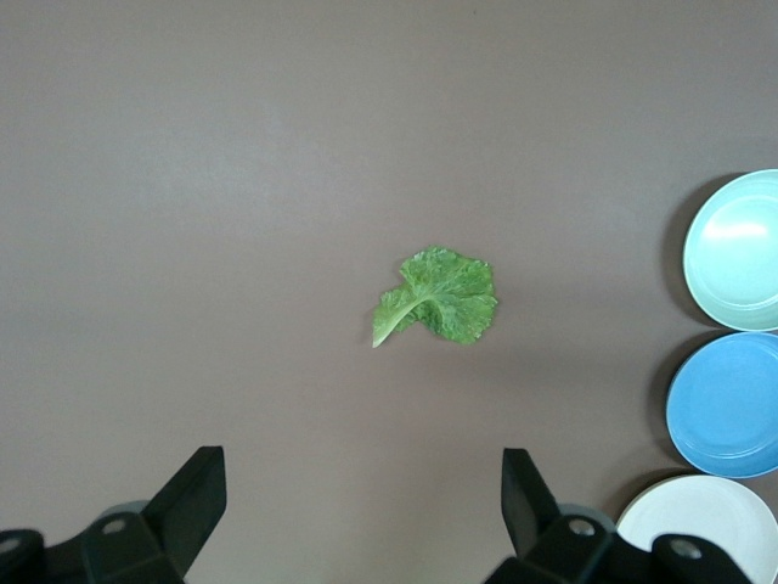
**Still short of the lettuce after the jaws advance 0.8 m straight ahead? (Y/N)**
N.

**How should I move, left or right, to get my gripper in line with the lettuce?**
right

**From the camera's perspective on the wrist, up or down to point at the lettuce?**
up

